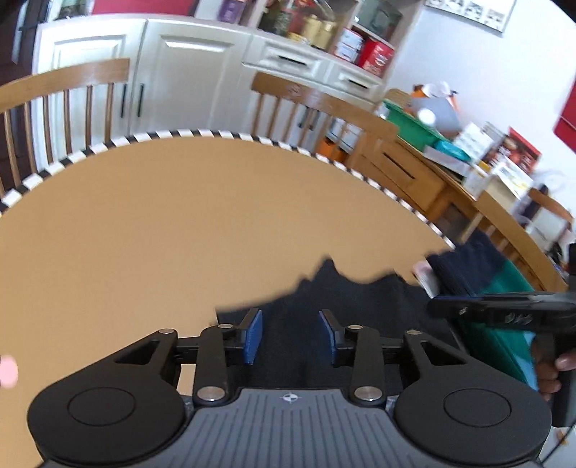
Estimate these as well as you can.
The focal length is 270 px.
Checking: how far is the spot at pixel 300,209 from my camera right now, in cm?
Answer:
40.0
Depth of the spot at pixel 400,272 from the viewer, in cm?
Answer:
37.7
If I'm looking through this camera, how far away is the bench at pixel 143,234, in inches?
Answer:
10.3
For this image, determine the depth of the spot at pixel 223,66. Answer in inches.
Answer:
34.9
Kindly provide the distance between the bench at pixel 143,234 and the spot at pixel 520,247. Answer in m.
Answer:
0.907
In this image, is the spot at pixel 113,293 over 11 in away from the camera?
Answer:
no
